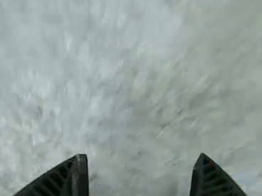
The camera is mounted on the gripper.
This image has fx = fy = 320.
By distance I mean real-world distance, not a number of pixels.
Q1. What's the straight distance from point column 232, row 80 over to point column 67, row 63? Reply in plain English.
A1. Roughly 8.8 cm.

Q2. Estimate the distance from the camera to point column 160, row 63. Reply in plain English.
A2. It's 16.8 cm away.

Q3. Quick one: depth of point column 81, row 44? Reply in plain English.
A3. 15.6 cm.

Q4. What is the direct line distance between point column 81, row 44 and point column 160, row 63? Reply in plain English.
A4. Roughly 4.1 cm in a straight line.

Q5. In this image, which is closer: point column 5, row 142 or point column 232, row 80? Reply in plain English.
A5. That would be point column 5, row 142.

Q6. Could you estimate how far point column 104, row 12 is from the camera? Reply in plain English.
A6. About 15.7 cm from the camera.

